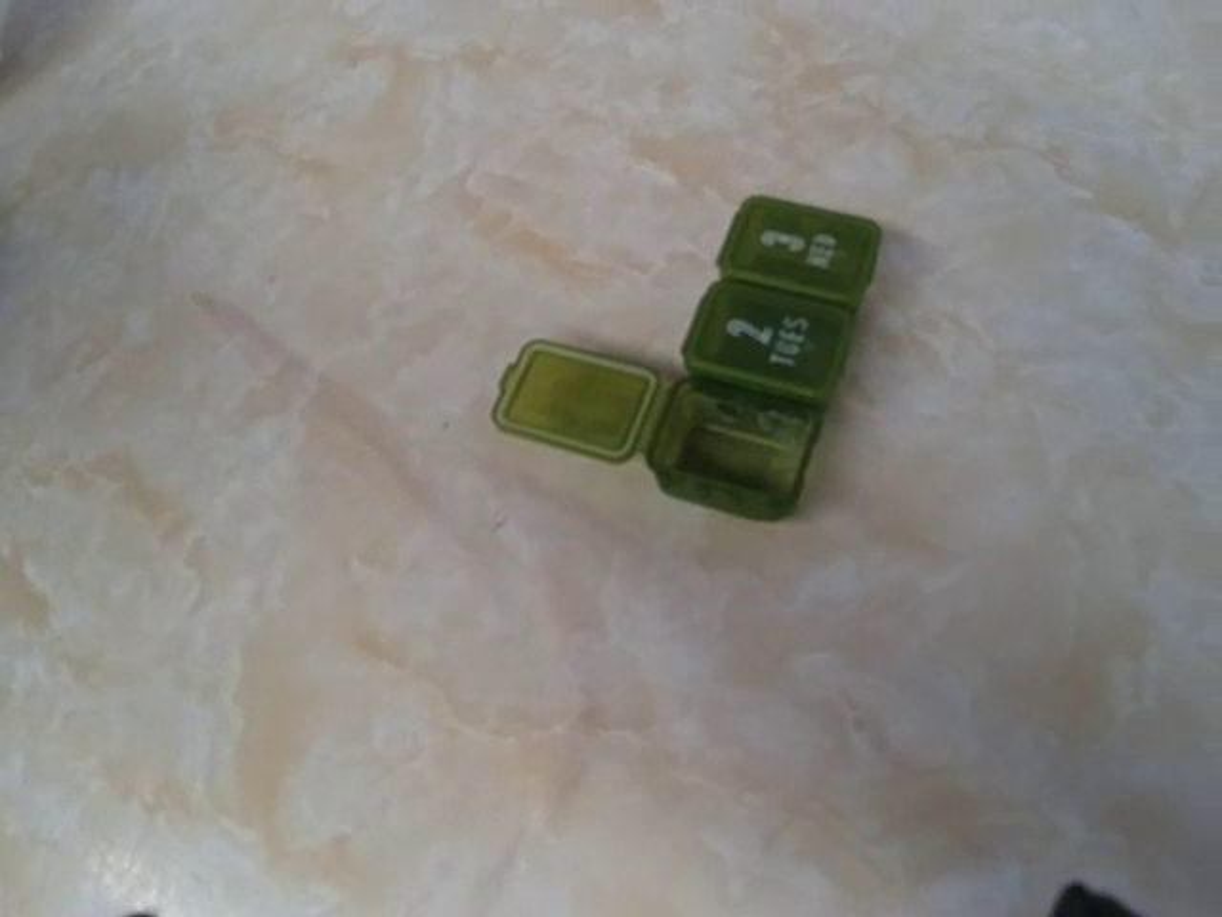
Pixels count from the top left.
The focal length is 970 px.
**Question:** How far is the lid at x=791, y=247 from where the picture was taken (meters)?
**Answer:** 0.258

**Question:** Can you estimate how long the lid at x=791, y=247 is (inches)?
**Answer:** 1.6

